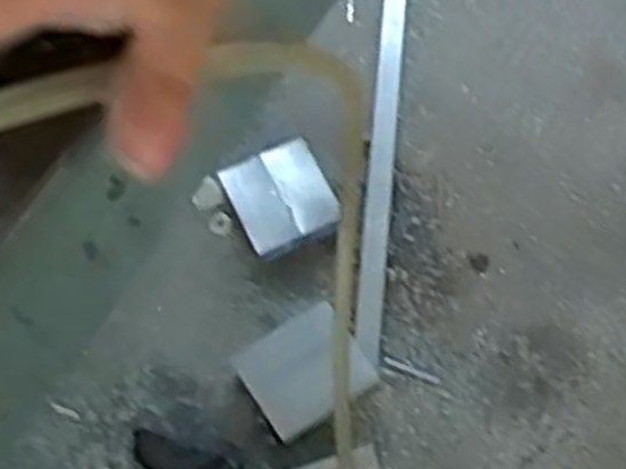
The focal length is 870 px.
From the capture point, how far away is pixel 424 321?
2.377 ft

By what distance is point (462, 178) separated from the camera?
2.563 feet

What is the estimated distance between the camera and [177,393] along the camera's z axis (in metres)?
0.730

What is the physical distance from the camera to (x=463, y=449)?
67.4cm

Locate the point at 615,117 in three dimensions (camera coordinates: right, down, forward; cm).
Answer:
(28.2, -11.1, 77.8)

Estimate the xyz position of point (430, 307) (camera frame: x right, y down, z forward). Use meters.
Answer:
(0.102, 0.062, 0.728)

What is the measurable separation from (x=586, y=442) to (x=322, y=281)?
0.262m

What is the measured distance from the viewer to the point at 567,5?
85.0 centimetres

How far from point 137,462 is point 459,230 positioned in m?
0.323

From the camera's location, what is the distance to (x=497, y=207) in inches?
30.12

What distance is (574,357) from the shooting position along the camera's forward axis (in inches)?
27.32

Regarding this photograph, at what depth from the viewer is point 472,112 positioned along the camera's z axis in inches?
31.84

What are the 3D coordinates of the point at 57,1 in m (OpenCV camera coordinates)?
(-0.073, -0.069, 0.292)

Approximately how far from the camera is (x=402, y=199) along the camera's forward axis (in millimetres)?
780
